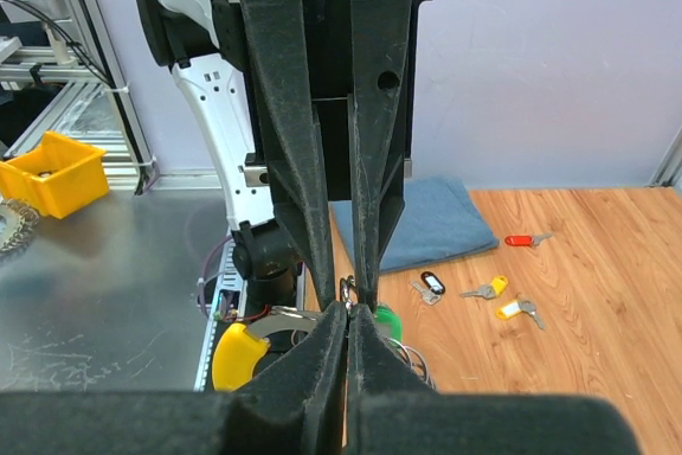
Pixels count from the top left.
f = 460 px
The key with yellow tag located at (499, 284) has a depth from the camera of 27.5 inches.
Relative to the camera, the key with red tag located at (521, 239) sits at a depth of 30.3 inches.
